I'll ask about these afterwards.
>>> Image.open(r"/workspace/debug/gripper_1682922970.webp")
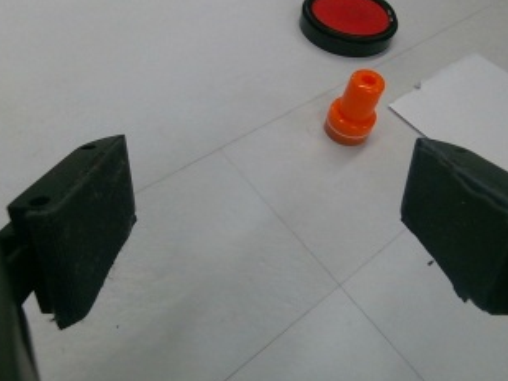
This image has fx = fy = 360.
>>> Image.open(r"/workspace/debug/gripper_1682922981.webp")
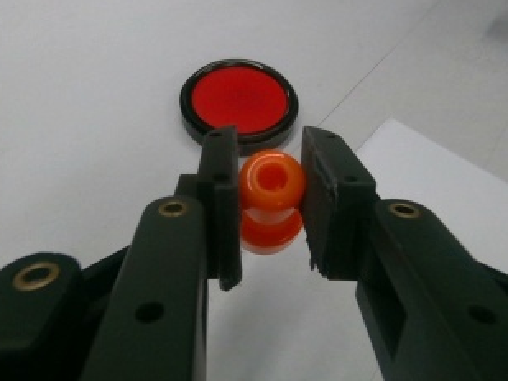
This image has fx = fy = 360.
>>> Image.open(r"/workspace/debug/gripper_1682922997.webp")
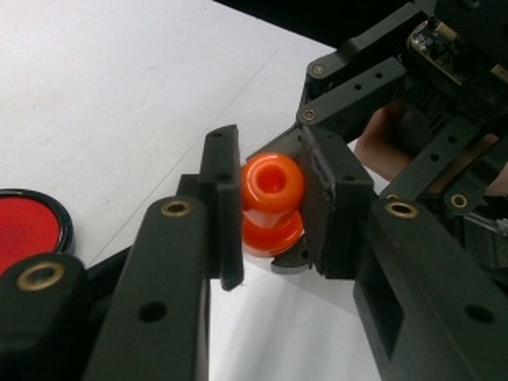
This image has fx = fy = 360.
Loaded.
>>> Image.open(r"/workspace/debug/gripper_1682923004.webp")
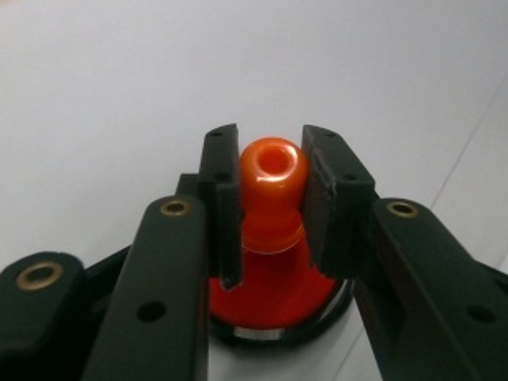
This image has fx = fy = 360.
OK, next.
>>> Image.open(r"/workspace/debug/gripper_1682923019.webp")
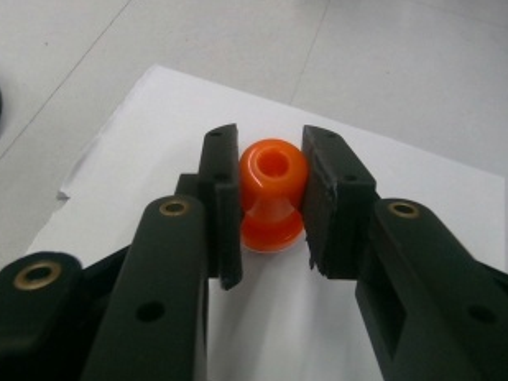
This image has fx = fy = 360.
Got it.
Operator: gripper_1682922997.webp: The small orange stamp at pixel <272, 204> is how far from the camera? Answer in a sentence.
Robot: From the lens, the small orange stamp at pixel <272, 204> is about 100 millimetres away.
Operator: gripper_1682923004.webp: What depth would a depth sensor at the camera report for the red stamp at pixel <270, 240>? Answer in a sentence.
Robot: In camera coordinates, the red stamp at pixel <270, 240> has a depth of 103 millimetres.
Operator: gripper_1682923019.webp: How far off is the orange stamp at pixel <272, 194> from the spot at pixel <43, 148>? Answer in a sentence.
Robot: distance from the spot at pixel <43, 148> to the orange stamp at pixel <272, 194> is roughly 92 millimetres
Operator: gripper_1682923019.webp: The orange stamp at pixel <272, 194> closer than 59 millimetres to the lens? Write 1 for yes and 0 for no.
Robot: 0
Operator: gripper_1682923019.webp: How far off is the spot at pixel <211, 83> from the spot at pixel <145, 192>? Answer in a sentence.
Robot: The distance of the spot at pixel <145, 192> from the spot at pixel <211, 83> is about 57 millimetres.
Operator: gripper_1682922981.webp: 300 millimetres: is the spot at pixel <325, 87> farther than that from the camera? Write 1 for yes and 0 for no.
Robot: 0
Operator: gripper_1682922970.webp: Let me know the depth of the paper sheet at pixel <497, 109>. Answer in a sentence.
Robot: The paper sheet at pixel <497, 109> sits 230 millimetres from the camera.
